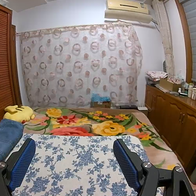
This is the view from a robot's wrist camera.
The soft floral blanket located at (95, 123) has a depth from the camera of 1.0 meters.
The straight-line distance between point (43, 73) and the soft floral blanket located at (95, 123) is 1.5 meters.
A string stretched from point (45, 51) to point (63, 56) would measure 0.3 meters.
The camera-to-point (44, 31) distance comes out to 1.7 meters.
